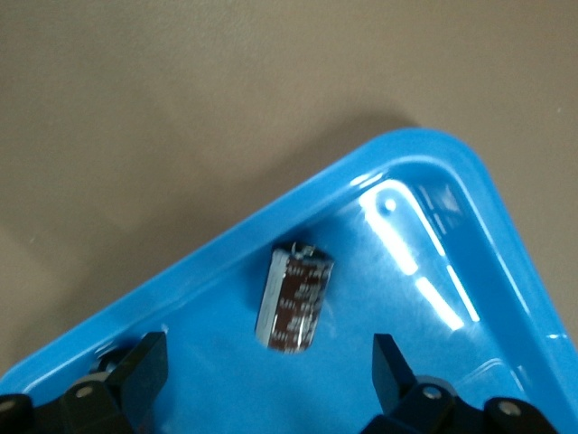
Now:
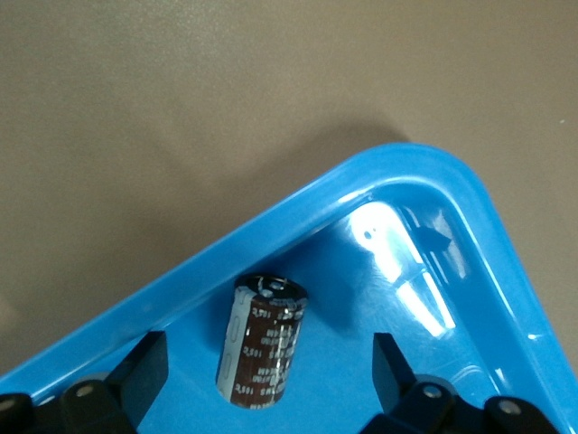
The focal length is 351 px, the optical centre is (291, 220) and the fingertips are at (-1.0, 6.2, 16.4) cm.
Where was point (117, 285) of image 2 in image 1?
[170, 252]
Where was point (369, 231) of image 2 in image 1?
[387, 208]
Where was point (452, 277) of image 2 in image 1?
[466, 262]
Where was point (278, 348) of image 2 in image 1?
[308, 302]
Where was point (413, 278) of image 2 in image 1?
[430, 259]
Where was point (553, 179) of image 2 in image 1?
[552, 163]
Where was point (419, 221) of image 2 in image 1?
[431, 199]
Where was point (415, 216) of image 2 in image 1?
[427, 194]
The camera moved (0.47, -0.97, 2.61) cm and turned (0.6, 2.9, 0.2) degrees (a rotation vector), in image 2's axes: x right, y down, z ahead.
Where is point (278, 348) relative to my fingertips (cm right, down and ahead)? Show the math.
Match in image 1: (308, 302)
Lens distortion: small
Without the rotation = (308, 302) rotated by (-0.6, -2.9, -0.2) degrees = (291, 306)
Disparity in y = 306 - 348 = -42 px
Pixels from centre = 306 - 220 = 86 px
Depth = (focal length · move down - pixels from centre · move ahead) / disparity = (351 · (-0.97) - 86 · 2.61) / (-42) = (-340.47 - 224.46) / (-42) = -564.93 / (-42) = 13.5 cm
Right of the camera = (x - centre x) · depth / focal length = (278 - 291) · 13.5 / 351 = -0.5 cm
Down from the camera = (y - centre y) · depth / focal length = (348 - 220) · 13.5 / 351 = 4.9 cm
Offset = (right, down, depth) - fingertips = (-0.5, 4.9, 13.5) - (-1.0, 6.2, 16.4) = (0.5, -1.3, -2.9) cm
Between the fingers? maybe
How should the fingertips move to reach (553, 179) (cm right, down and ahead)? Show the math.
Match in image 1: (552, 163)
Lens distortion: small
Without the rotation = (552, 163) rotated by (-0.6, -2.9, -0.2) degrees = (525, 168)
Disparity in x = 525 - 553 = -28 px
Pixels from centre = 525 - 291 = 234 px
Depth = (focal length · move right - pixels from centre · move ahead) / disparity = (351 · 0.47 - 234 · 2.61) / (-28) = (164.97 - 610.74) / (-28) = -445.77 / (-28) = 15.9 cm
Right of the camera = (x - centre x) · depth / focal length = (553 - 291) · 15.9 / 351 = 11.9 cm
Down from the camera = (y - centre y) · depth / focal length = (179 - 220) · 15.9 / 351 = -1.9 cm
Offset = (right, down, depth) - fingertips = (11.9, -1.9, 15.9) - (-1.0, 6.2, 16.4) = (12.9, -8.1, -0.5) cm
Between the fingers? no
